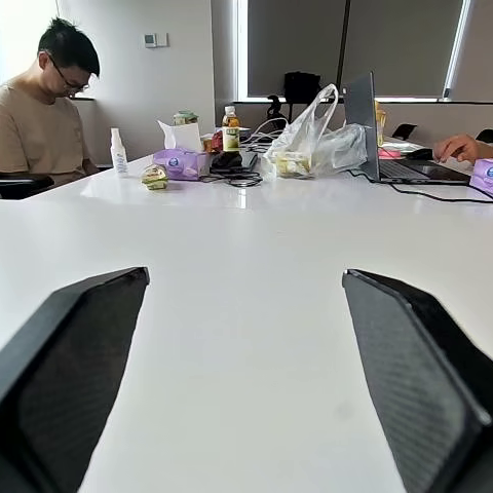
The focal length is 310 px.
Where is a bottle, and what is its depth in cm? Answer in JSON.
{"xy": [230, 122], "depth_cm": 103.0}
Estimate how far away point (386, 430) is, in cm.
7.3
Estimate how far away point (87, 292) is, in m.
0.070
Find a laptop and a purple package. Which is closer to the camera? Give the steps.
Laptop: pixel (409, 172), depth ≈ 84.7 cm
Purple package: pixel (185, 164), depth ≈ 76.7 cm
Depths: 76.7 < 84.7
Closer: purple package
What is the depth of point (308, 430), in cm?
18.1
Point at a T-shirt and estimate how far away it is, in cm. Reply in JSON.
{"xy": [30, 136], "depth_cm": 113.0}
